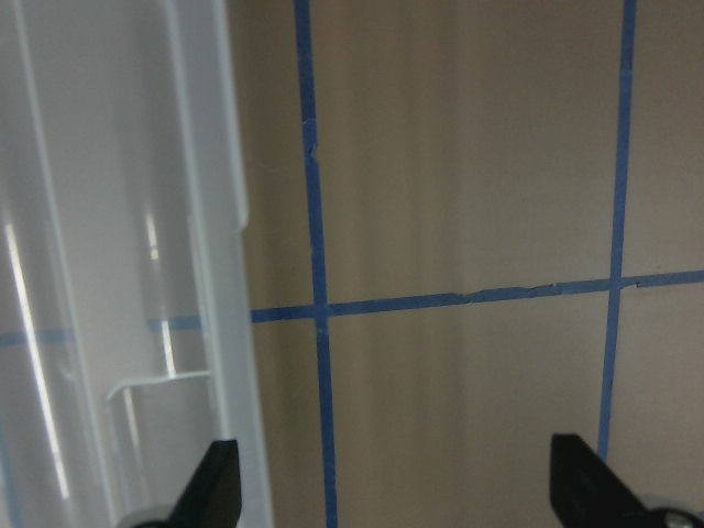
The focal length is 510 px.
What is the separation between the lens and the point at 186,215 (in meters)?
0.351

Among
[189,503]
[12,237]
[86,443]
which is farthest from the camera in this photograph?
[86,443]

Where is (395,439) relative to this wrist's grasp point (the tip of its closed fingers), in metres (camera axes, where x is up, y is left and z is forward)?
(-0.086, -0.019, 0.255)

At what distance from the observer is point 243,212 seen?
1.170 ft

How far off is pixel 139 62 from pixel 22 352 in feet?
0.708

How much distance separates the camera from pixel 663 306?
16.72 inches

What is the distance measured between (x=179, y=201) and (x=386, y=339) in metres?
0.182

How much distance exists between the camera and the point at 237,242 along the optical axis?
36.1cm

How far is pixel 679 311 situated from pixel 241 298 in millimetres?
361

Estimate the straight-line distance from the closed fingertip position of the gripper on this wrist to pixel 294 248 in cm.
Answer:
22.7

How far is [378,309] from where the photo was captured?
1.273ft

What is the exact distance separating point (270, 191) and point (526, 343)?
0.776 feet

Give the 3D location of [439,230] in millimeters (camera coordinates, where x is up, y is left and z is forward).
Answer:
(23, -60, 381)

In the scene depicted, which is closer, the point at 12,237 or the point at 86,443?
the point at 12,237

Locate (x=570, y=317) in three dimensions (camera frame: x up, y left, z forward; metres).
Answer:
(-0.046, -0.172, 0.414)

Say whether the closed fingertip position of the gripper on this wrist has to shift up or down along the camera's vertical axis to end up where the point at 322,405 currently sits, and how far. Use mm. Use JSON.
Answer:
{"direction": "down", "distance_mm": 53}

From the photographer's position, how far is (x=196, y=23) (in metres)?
0.326

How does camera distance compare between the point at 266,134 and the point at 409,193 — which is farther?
the point at 409,193

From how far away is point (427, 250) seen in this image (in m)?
0.383

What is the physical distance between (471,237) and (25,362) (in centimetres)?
33.3

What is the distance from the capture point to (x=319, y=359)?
15.33 inches

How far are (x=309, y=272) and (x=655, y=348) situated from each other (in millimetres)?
302

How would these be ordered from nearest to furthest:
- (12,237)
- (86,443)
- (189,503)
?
(189,503) → (12,237) → (86,443)

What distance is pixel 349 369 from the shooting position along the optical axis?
395 millimetres

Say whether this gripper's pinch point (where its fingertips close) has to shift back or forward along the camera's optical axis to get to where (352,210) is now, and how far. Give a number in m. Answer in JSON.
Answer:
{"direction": "forward", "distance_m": 0.209}

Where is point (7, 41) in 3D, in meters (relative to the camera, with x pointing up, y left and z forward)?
(0.136, 0.218, 0.312)
